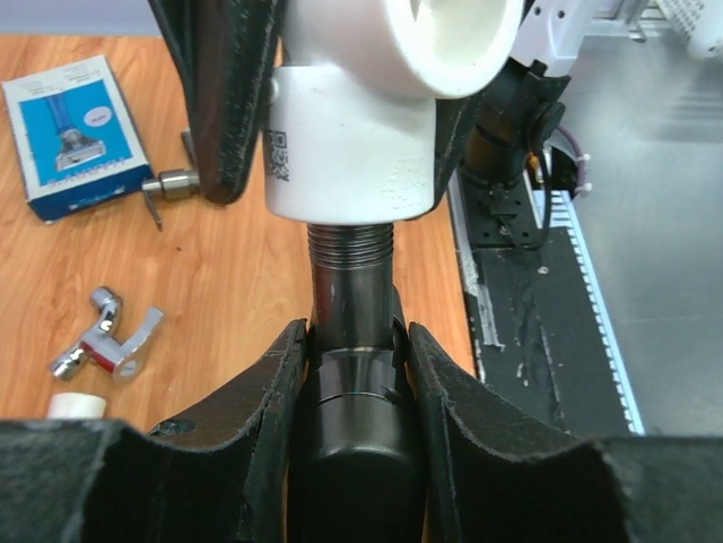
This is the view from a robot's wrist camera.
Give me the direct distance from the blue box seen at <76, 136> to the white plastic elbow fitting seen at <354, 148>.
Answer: They're about 52.3 centimetres apart.
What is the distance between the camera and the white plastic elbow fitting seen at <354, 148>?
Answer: It's 8.7 centimetres away.
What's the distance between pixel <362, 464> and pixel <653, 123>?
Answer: 65.4 centimetres or so.
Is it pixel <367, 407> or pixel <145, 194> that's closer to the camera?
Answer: Pixel <367, 407> sits closer.
